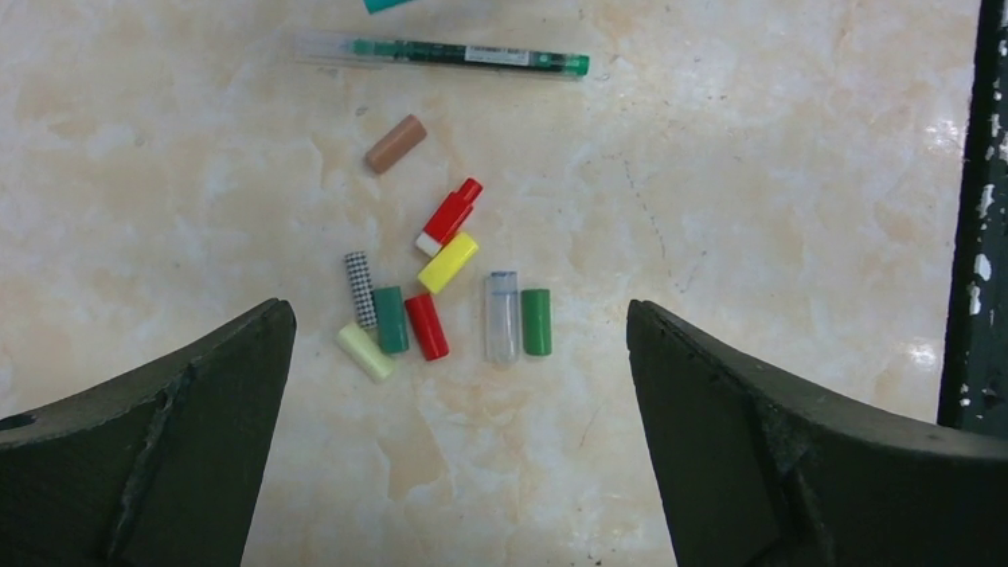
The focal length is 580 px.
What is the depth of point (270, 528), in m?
0.270
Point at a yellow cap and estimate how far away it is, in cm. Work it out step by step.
Pixel: (446, 264)
Edges: (425, 286), (472, 239)
Span in pixels = sqrt((472 - 425)**2 + (286 - 239)**2) = 66 px
Physical span ~ 3.1 cm
Distance from the camera = focal length * physical span / span in pixels = 580 * 3.1 / 66 = 27.2 cm
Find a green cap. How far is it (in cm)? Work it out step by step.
Pixel: (534, 297)
Edges: (534, 289), (538, 355)
Span in pixels = sqrt((538 - 534)**2 + (355 - 289)**2) = 66 px
Physical span ~ 3.0 cm
Distance from the camera = focal length * physical span / span in pixels = 580 * 3.0 / 66 = 26.4 cm
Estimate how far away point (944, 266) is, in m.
0.274
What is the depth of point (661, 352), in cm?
12.5
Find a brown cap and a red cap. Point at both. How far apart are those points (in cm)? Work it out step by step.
Brown cap: at (403, 137), depth ~ 27.1 cm
Red cap: at (418, 305), depth ~ 26.6 cm
Difference across the image ~ 7.8 cm
Depth difference = 27.1 - 26.6 = 0.5 cm
Straight-line distance = sqrt(difference across the image**2 + depth difference**2) = sqrt(7.8**2 + 0.5**2) = 7.8 cm
